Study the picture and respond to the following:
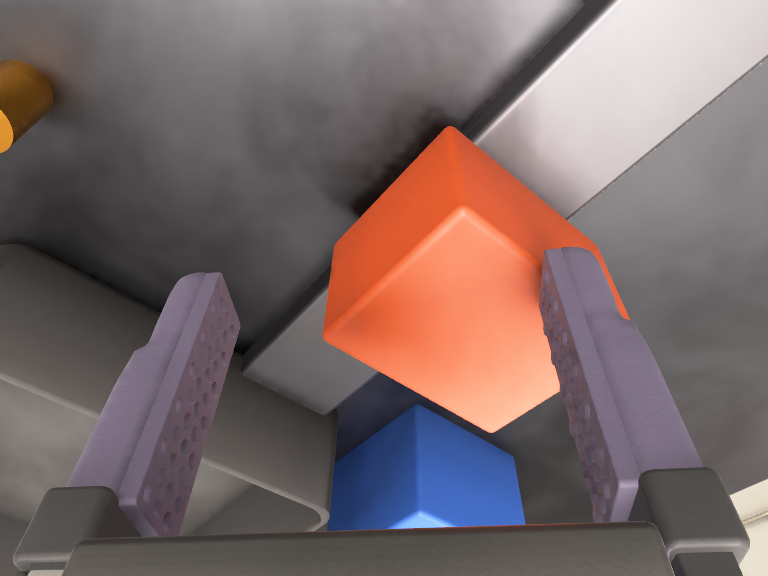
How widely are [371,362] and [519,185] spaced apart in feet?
0.197

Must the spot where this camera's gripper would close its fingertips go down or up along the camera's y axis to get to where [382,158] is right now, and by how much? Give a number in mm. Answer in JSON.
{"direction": "up", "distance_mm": 38}

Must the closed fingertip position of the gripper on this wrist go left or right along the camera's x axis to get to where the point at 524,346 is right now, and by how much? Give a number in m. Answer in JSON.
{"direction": "right", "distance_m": 0.034}

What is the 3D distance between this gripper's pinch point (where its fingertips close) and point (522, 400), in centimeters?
5.3

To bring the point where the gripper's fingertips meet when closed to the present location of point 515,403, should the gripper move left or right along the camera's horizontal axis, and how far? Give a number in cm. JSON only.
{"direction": "right", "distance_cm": 3.5}

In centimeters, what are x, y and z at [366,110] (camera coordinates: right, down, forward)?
(-0.5, -4.9, 16.2)

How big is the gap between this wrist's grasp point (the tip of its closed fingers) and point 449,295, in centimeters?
1.5

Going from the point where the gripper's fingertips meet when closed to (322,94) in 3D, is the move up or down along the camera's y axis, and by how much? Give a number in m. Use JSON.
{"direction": "up", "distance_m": 0.053}

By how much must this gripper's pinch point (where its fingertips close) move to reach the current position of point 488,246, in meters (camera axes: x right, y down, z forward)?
(0.022, -0.009, -0.008)

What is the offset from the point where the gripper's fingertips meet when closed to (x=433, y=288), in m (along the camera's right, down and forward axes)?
(0.011, 0.000, -0.001)

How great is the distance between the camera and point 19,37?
15.1 cm

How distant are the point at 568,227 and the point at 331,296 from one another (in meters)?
0.067

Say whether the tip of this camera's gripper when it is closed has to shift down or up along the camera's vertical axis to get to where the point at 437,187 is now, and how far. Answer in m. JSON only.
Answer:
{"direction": "up", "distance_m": 0.023}

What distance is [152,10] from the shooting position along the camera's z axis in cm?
14.6

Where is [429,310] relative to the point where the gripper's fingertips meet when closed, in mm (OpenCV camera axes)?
(11, 5, 4)

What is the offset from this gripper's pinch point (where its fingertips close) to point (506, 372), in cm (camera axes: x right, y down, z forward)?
(3.1, 2.1, 1.7)

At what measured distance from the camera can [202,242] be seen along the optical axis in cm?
19.2

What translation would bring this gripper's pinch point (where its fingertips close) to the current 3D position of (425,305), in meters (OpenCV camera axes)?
(0.010, 0.004, 0.003)

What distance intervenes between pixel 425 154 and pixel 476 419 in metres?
0.072

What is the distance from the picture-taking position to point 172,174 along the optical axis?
6.92 inches
